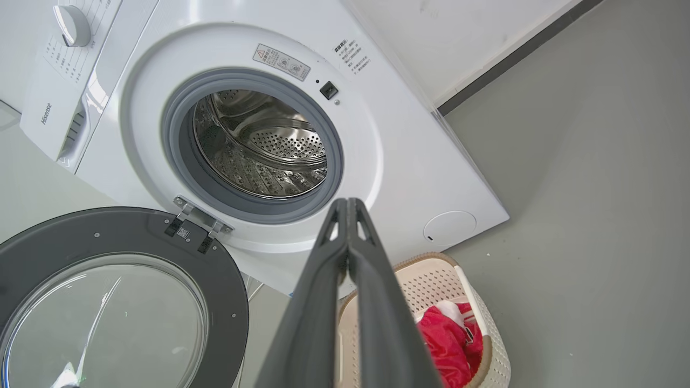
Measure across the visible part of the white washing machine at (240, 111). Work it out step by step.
Actual size: about 82.2 cm
Edges: (57, 18), (478, 232)
Size in the image = sqrt((478 - 57)^2 + (232 - 18)^2) = 472 px
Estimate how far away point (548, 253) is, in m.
0.501
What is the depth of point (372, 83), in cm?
39.6
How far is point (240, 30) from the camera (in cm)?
37.2
